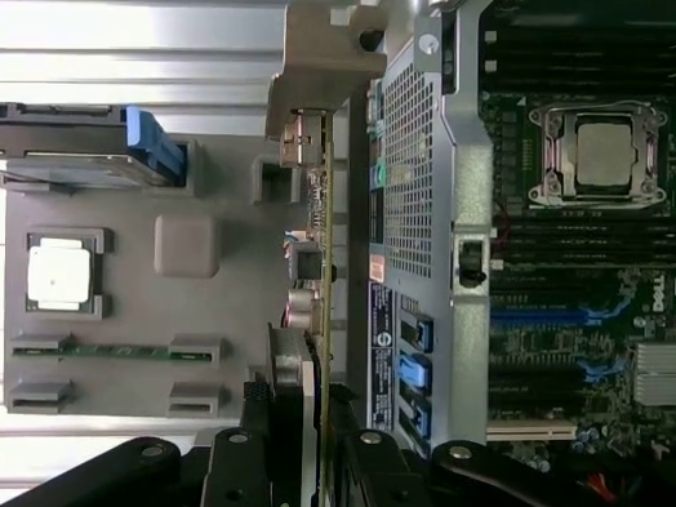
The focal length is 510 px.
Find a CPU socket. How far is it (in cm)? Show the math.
Position in the image: (599, 146)
Endpoints: (542, 155), (657, 155)
Size in the image = 657 − 542 = 115 px
True size ≈ 8.4 cm
Distance = focal length × true size / size in the image = 510 × 8.4 / 115 = 37.3 cm
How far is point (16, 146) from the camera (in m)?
0.22
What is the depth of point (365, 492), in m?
0.09
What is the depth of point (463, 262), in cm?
21.2
